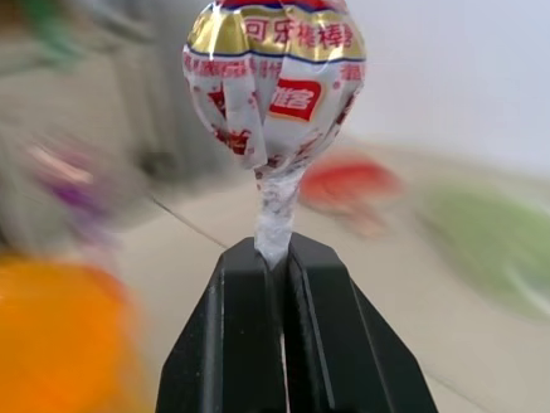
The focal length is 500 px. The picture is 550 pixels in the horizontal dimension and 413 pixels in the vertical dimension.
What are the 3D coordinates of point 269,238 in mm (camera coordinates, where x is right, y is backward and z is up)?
(-1, -87, -6)

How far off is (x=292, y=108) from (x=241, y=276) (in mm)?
29

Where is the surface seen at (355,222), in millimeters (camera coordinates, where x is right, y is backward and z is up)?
(90, -567, -18)

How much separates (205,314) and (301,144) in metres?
0.033

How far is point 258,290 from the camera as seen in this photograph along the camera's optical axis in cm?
7.5

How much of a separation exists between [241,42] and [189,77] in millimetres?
12

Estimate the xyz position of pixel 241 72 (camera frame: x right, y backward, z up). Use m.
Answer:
(-0.006, -0.082, 0.022)

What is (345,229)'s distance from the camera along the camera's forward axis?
559 mm

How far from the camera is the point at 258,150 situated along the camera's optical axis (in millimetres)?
85

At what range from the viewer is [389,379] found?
0.207 feet

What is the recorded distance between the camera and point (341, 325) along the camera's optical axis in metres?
0.069

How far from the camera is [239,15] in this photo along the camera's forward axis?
0.085 metres

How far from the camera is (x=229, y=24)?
84mm

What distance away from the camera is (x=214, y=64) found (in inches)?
3.30

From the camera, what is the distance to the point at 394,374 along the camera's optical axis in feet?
0.210

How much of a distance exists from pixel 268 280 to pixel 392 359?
0.022 m
